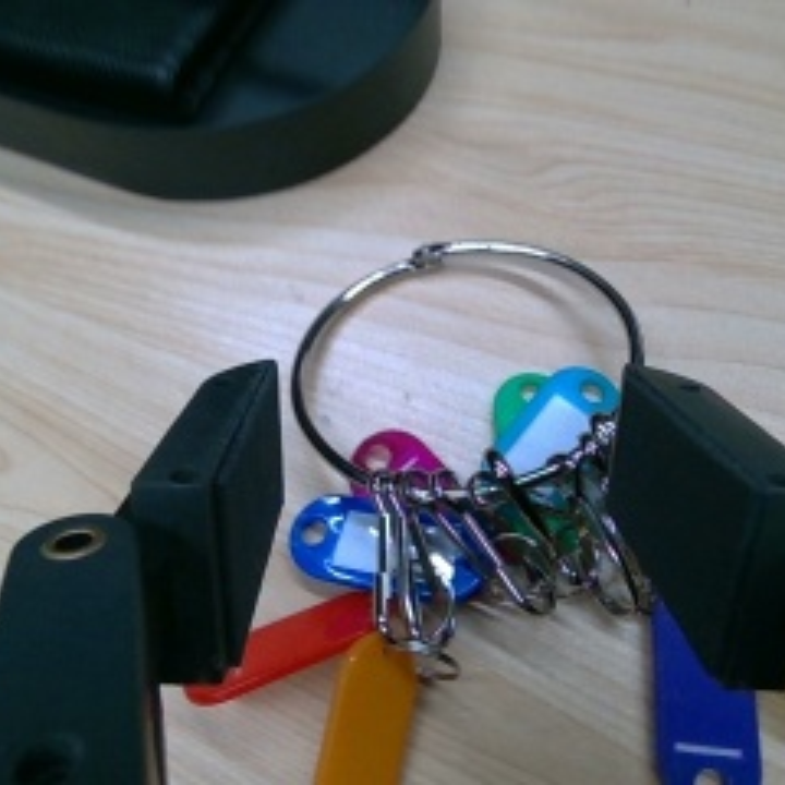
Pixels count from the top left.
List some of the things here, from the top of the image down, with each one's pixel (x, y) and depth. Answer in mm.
- blue key tag: [564, 407]; 178 mm
- purple key tag: [390, 449]; 180 mm
- blue key tag: [335, 538]; 169 mm
- orange key tag: [296, 642]; 157 mm
- orange key tag: [367, 724]; 142 mm
- blue key tag: [708, 731]; 147 mm

